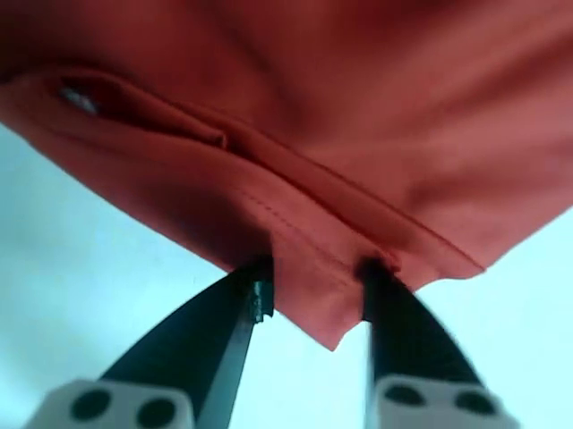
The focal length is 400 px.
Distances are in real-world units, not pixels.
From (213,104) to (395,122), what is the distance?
0.150 feet

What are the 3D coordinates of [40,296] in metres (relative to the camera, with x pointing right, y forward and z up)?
(-0.092, 0.146, -0.029)

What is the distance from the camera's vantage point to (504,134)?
0.330ft

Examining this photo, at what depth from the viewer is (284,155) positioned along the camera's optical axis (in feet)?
0.349

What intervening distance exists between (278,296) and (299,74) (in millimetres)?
70

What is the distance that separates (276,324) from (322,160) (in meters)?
0.066

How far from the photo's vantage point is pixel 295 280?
0.417 ft

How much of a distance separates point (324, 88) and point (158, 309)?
0.098 meters

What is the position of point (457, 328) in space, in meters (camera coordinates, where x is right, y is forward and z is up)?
(0.054, 0.136, -0.038)

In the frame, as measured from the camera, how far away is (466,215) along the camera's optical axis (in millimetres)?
110

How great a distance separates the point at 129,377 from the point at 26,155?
7.6 cm

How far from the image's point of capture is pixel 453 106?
0.098 m

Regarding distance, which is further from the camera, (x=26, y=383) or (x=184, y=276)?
(x=26, y=383)

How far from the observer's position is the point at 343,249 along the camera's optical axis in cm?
11.9

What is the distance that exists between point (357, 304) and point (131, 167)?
8.0 cm

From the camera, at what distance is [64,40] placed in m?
0.094

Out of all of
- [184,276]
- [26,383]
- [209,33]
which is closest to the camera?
[209,33]

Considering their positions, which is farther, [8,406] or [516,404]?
[8,406]

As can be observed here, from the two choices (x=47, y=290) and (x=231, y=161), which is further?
(x=47, y=290)

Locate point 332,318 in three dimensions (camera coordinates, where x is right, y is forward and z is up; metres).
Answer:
(0.012, 0.134, -0.035)

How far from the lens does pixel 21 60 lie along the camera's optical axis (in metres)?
0.098

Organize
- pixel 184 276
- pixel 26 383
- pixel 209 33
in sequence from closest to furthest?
pixel 209 33, pixel 184 276, pixel 26 383

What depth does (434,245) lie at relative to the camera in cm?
11.5
